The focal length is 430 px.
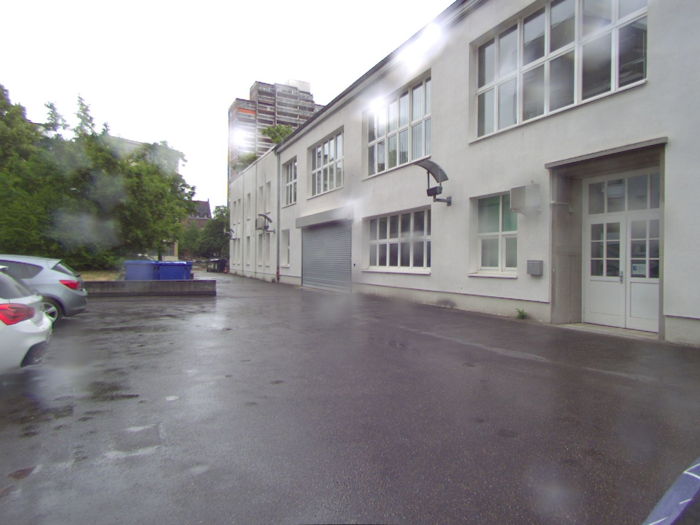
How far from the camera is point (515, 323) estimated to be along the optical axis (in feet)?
32.3

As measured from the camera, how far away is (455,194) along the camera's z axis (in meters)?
12.8

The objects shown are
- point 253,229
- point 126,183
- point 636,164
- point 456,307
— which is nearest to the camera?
point 636,164

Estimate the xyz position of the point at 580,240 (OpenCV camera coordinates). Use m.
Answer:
(5.31, -0.48, 10.02)

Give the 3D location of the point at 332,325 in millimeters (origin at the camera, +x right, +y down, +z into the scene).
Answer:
(-396, 1361, 9765)

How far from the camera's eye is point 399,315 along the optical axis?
1146cm

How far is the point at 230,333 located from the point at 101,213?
16.8 meters

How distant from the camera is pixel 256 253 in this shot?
109ft

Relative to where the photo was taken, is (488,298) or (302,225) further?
(302,225)

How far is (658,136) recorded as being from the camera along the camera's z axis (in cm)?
778

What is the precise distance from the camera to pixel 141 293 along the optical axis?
14744 mm

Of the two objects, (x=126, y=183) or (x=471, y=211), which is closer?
(x=471, y=211)

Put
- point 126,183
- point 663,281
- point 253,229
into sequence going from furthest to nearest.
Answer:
point 253,229, point 126,183, point 663,281

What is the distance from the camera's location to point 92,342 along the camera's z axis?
25.1 feet

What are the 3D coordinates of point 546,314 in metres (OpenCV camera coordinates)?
(4.54, 1.16, 10.06)

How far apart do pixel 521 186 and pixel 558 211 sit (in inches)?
38.3

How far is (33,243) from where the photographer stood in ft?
65.1

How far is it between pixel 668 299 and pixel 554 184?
3348mm

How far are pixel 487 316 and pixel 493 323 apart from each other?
116 cm

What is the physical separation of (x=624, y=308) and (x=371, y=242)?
10273mm

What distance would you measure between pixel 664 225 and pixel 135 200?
22.8 meters

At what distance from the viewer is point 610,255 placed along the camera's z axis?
1095cm
